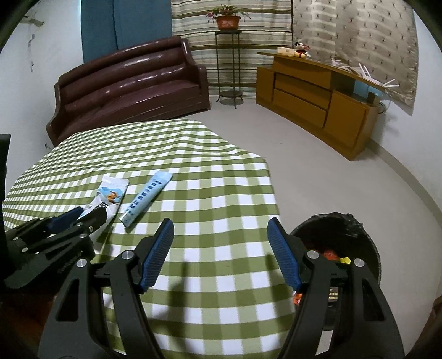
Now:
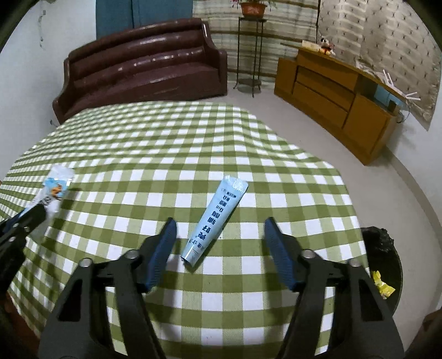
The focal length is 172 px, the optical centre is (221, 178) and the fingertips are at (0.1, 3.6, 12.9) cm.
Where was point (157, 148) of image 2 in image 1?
[124, 159]
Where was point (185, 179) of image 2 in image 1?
[134, 176]
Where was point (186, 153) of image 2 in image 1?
[140, 160]
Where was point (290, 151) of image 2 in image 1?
[225, 149]
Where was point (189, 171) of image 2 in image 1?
[138, 171]
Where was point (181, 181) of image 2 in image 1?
[131, 177]
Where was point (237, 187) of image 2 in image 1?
[163, 177]
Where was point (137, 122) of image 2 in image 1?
[113, 141]
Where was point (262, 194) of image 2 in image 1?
[181, 181]
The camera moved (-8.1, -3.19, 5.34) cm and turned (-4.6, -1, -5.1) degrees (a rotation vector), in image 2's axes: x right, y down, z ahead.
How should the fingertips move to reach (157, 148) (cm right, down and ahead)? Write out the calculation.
In image 1: (124, 159)
Lens distortion: too large to triangulate
Estimated depth ≈ 22.5 cm
Right of the camera ≈ -8.9 cm
Down from the camera ≈ -4.2 cm
From the fingertips = (right, down, depth) − fingertips = (-8.9, -4.2, 22.5) − (0.1, 3.6, 12.9) = (-9.0, -7.8, 9.6) cm
Would the fingertips close on that exact spot? no
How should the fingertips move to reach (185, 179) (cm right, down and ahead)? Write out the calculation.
In image 1: (134, 176)
Lens distortion: too large to triangulate
Estimated depth ≈ 16.4 cm
Right of the camera = (x − centre x) × depth ÷ focal length = (185 − 221) × 16.4 ÷ 172 = -3.4 cm
Down from the camera = (y − centre y) × depth ÷ focal length = (179 − 178) × 16.4 ÷ 172 = 0.1 cm
From the fingertips = (right, down, depth) − fingertips = (-3.4, 0.1, 16.4) − (0.1, 3.6, 12.9) = (-3.5, -3.5, 3.5) cm
Would the fingertips close on that exact spot? no
